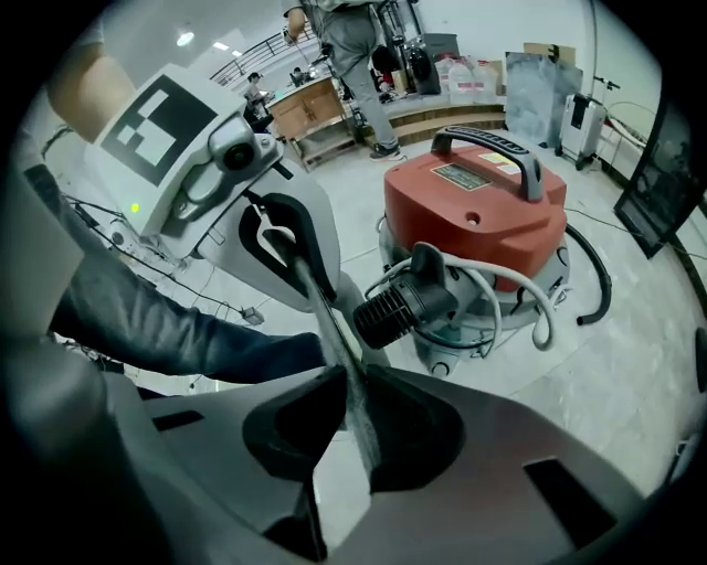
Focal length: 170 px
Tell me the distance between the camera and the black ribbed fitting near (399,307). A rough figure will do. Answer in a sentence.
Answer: Measured from the camera, the black ribbed fitting near (399,307) is 145mm away.
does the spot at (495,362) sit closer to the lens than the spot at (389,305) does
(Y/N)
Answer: N
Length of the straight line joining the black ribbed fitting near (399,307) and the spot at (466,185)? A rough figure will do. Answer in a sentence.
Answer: As the crow flies, the black ribbed fitting near (399,307) to the spot at (466,185) is 139mm.
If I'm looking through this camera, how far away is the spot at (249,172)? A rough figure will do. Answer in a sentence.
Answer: Seen from the camera, the spot at (249,172) lies at a depth of 89mm.
